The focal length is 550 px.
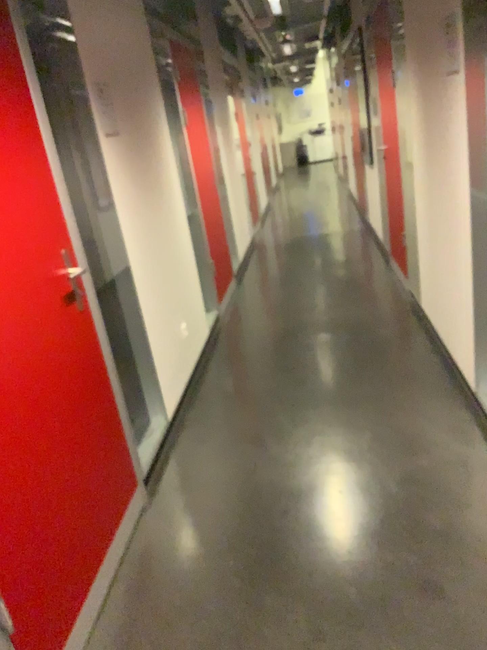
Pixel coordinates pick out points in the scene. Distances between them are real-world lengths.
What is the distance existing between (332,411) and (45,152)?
1.80 metres

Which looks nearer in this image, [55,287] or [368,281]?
[55,287]

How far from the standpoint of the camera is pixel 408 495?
2107mm

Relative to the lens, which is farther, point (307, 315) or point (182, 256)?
point (307, 315)

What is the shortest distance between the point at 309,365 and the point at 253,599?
174cm

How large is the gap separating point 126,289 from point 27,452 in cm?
118

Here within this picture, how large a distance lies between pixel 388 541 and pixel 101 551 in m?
1.00

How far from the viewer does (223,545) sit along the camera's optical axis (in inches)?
79.5

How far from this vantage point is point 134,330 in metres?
2.64

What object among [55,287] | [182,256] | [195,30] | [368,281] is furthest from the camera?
[368,281]

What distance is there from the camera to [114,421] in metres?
2.20

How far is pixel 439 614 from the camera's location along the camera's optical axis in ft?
5.29

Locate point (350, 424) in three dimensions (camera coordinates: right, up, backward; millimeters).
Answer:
(523, -514, -2656)

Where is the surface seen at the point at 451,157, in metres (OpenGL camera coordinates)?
(0.89, 0.69, -2.34)

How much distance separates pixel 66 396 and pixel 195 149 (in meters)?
2.92

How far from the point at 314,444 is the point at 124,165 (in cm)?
160

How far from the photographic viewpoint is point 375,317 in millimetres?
3920

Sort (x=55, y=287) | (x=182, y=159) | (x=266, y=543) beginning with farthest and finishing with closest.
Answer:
(x=182, y=159), (x=266, y=543), (x=55, y=287)

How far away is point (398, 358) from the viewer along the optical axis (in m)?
3.25

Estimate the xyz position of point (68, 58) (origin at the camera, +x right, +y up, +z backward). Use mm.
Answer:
(-722, 1076, -2273)

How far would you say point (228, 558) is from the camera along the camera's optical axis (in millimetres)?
1955

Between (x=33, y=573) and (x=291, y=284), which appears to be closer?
(x=33, y=573)

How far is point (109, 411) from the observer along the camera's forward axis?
2152 mm
